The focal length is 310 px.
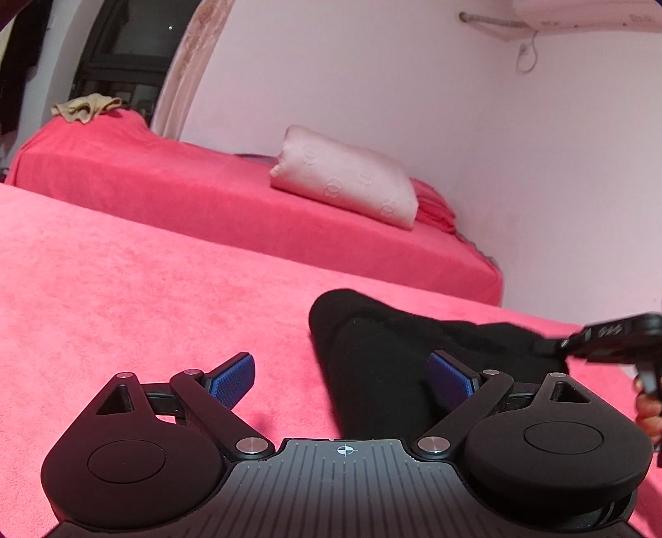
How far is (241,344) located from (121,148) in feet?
2.808

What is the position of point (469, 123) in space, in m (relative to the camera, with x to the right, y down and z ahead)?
(0.662, -0.816, 1.360)

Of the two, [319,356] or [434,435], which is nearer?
[434,435]

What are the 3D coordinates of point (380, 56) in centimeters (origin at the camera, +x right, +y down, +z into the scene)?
(17.6, -104.5, 115.0)

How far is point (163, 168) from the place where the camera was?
70.7cm

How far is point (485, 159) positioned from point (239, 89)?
119.5 cm

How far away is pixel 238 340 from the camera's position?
0.808ft

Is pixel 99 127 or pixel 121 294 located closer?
pixel 121 294

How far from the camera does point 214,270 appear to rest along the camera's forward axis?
0.325 metres

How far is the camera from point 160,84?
113.3 centimetres

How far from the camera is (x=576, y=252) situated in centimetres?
80.7

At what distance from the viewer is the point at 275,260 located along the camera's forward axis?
40.3cm

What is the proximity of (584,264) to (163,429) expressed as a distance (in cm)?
109.6

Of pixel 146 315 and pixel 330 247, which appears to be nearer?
pixel 146 315

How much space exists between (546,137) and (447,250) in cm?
68.4

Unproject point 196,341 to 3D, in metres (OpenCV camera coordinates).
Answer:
(-0.117, 0.049, 0.226)

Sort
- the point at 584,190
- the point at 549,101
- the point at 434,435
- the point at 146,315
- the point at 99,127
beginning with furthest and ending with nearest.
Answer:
the point at 549,101 > the point at 584,190 > the point at 99,127 > the point at 146,315 > the point at 434,435

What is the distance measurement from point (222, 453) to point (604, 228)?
1.102m

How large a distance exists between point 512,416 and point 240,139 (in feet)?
4.716

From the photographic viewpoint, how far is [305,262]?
32.69 inches

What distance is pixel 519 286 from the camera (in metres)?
1.022

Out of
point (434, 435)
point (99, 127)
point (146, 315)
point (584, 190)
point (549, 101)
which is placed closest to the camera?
point (434, 435)

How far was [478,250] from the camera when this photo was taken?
1240mm
